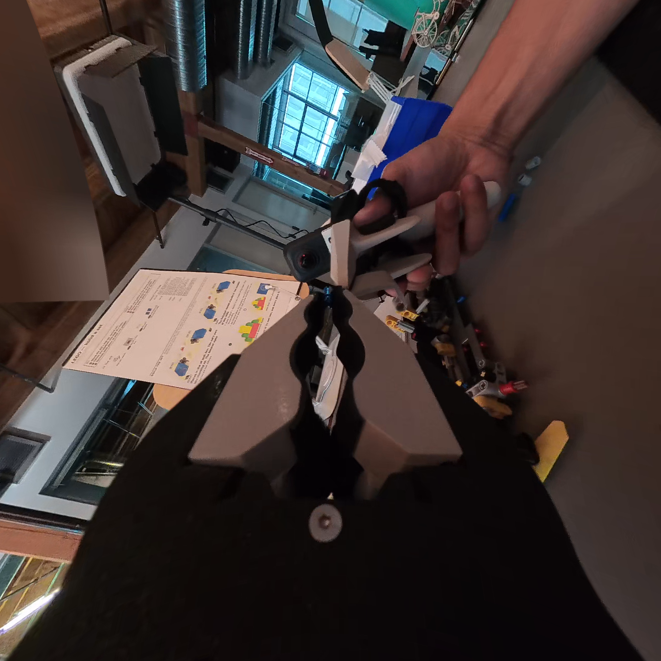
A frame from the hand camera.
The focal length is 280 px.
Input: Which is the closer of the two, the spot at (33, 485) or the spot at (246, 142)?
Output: spot at (33, 485)
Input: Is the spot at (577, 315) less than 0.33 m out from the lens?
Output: yes
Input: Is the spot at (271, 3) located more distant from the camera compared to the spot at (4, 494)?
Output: yes
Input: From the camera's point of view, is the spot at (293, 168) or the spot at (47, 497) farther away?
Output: spot at (293, 168)
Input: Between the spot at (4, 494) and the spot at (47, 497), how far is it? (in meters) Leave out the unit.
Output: 0.34
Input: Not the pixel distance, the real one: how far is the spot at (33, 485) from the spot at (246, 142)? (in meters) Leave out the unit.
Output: 4.93
